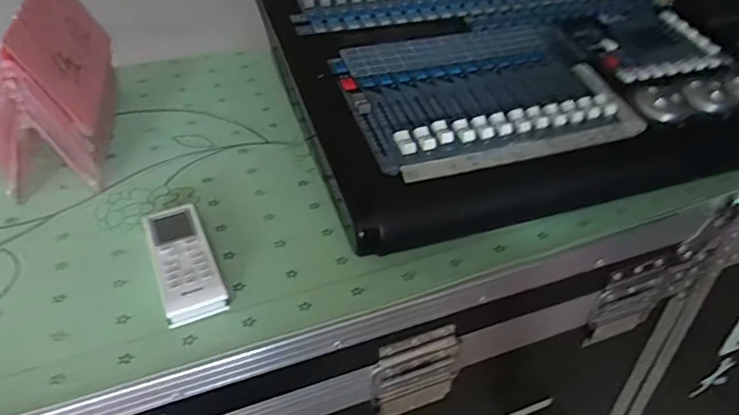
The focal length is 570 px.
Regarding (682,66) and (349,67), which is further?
(682,66)

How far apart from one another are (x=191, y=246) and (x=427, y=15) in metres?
0.382

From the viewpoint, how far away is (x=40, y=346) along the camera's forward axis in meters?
0.412

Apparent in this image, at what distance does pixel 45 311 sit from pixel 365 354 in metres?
0.249

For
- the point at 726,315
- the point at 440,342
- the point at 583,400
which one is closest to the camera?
the point at 440,342

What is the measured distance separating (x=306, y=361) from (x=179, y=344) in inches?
3.76

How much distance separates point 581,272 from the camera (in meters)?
0.529

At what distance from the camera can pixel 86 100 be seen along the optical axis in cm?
52.4

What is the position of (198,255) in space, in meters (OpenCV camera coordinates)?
(-0.135, 0.038, 0.451)

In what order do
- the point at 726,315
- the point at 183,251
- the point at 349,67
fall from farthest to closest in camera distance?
the point at 726,315 > the point at 349,67 > the point at 183,251

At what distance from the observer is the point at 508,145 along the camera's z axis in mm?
506

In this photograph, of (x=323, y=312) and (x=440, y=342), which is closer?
(x=323, y=312)

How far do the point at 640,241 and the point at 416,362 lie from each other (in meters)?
0.230

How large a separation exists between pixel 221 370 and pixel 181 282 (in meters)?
0.071

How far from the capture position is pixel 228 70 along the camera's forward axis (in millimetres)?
746

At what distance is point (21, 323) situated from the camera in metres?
0.428

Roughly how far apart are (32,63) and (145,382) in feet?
0.933

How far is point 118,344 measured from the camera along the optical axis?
0.414 meters

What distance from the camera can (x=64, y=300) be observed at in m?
0.445

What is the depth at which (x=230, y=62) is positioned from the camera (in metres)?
0.762

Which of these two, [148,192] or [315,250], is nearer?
[315,250]

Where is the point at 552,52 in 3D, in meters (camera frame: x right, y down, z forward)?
(0.202, -0.172, 0.620)

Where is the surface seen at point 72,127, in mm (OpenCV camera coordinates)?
(-265, -72, 503)
